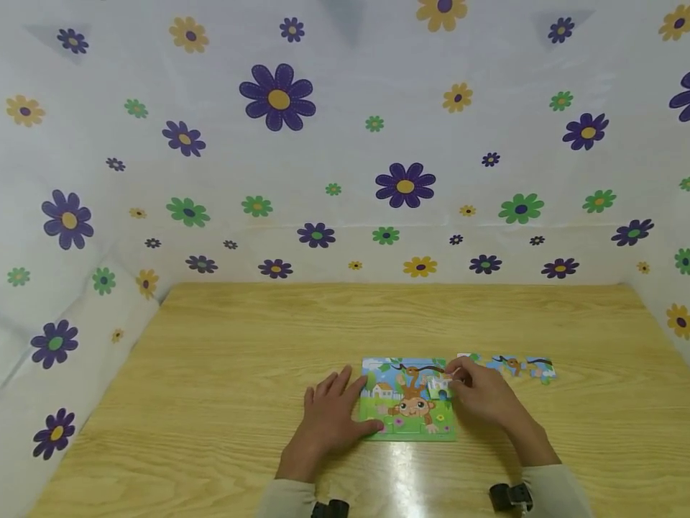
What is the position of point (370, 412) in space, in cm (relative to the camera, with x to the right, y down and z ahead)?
(4.2, 27.1, 55.9)

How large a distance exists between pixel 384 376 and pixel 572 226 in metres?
0.450

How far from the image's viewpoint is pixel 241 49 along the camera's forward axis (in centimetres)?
44.4

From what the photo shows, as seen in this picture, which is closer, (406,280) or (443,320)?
(443,320)

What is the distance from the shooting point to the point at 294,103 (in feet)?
1.619

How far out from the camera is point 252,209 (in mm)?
645

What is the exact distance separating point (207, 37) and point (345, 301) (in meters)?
0.526

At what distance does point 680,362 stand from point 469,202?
0.475 m

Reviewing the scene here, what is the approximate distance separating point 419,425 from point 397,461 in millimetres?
65

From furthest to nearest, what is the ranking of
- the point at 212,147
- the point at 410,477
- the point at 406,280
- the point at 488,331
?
the point at 406,280, the point at 488,331, the point at 212,147, the point at 410,477

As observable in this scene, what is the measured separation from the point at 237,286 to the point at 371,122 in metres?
0.498

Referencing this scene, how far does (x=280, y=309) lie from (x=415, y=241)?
0.321 m

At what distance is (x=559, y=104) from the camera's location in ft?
1.502

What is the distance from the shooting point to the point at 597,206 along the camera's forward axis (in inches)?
22.17

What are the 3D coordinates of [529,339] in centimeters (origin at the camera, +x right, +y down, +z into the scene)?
(33.9, 16.5, 61.9)

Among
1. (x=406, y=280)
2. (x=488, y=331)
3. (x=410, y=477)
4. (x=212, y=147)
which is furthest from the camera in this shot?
(x=406, y=280)

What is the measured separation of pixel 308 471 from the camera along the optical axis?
0.432 meters

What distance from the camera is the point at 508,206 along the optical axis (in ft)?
1.927

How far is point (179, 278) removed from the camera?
31.70 inches

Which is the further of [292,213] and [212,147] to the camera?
[292,213]

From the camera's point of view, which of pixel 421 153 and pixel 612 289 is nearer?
pixel 421 153

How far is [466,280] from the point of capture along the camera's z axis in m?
0.729

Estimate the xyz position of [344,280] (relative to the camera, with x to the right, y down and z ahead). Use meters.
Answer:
(0.002, 0.051, 0.772)
